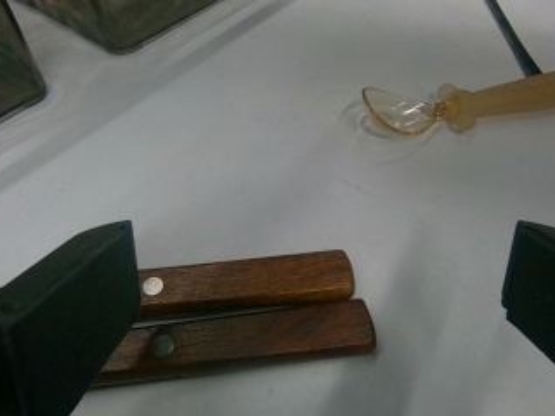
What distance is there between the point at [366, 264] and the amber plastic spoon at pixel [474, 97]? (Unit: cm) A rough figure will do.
11 cm
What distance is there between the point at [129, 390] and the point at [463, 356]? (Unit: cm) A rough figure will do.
10 cm
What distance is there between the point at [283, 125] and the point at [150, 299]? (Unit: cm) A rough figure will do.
10 cm
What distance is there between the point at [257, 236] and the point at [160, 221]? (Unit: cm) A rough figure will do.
4 cm
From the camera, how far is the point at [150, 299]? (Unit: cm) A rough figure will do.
11 cm
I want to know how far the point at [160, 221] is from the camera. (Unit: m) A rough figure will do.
0.14 m
